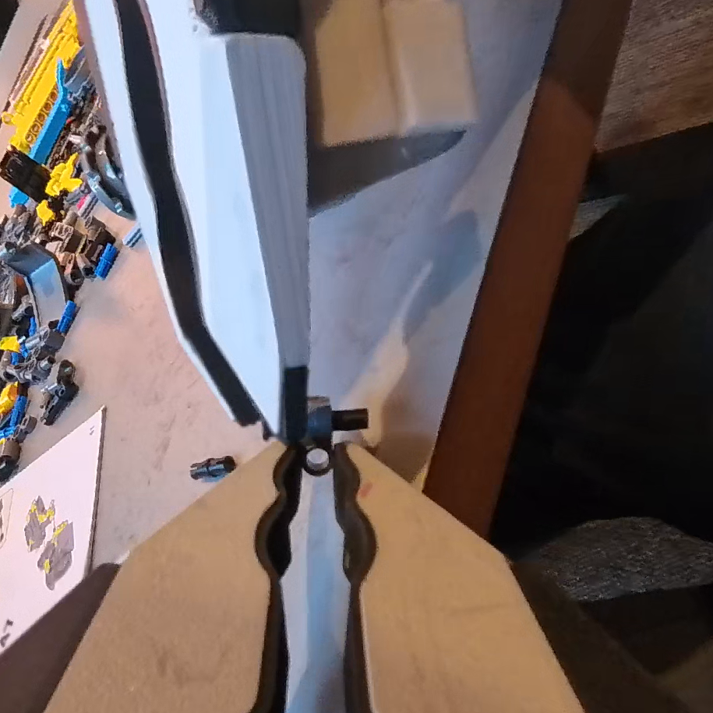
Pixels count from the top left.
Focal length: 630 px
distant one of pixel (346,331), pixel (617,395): pixel (617,395)
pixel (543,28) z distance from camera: 18.2 cm
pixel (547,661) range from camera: 7.4 cm
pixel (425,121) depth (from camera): 12.8 cm
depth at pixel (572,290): 29.0 cm
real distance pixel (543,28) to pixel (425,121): 7.4 cm
